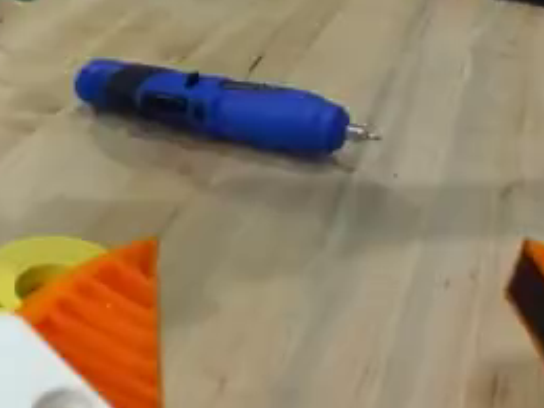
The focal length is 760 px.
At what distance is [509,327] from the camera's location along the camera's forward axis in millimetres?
450

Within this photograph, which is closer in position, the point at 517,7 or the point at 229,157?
the point at 229,157

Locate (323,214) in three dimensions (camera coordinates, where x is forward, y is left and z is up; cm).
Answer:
(51.6, -3.3, -0.7)

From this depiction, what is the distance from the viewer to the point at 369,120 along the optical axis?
2.099 feet

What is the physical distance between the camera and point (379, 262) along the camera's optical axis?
1.580ft

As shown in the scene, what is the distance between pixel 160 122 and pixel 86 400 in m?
0.466

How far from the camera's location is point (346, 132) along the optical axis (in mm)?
567

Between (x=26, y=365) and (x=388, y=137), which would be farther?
(x=388, y=137)

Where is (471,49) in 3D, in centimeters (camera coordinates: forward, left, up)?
(80.1, -19.5, 15.4)

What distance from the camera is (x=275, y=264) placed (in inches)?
18.23

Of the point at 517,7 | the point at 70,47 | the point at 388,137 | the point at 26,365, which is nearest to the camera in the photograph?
the point at 26,365

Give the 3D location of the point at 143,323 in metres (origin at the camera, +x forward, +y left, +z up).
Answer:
(0.164, 0.028, -0.026)

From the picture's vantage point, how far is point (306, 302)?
1.444 feet

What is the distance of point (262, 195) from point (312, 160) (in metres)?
0.067

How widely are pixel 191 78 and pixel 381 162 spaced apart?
155mm

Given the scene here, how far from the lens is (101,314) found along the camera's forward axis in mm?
162

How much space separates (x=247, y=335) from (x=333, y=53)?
1.332ft

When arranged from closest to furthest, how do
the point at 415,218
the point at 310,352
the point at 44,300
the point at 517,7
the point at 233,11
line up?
the point at 44,300, the point at 310,352, the point at 415,218, the point at 233,11, the point at 517,7

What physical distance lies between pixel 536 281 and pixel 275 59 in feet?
1.794

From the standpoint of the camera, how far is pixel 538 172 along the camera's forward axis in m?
0.608

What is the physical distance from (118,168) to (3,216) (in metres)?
0.095

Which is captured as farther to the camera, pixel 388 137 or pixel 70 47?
pixel 70 47

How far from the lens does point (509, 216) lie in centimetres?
54.8
